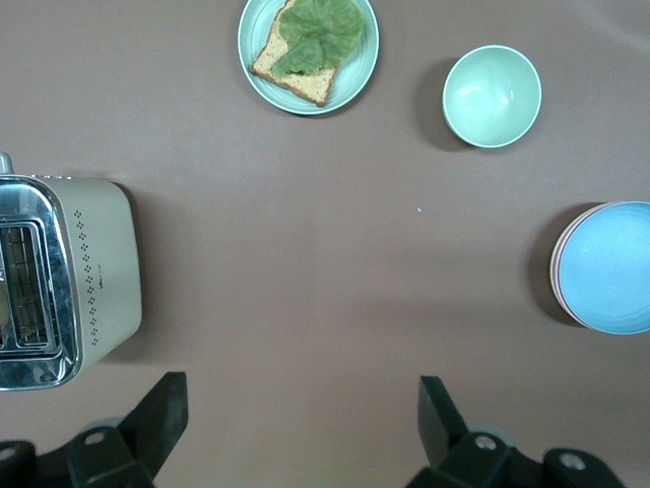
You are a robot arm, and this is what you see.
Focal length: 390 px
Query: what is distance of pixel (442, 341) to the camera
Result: 0.633m
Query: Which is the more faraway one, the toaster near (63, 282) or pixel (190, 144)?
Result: Pixel (190, 144)
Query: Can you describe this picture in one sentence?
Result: A toaster, a plate holding bread topped with a green leaf, an empty mint-green bowl and a stack of dishes with a blue one on top are spread out in front of two black gripper fingers.
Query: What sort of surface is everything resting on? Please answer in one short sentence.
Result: Everything rests on a plain, smooth grayish-brown surface.
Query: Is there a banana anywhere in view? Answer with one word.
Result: No
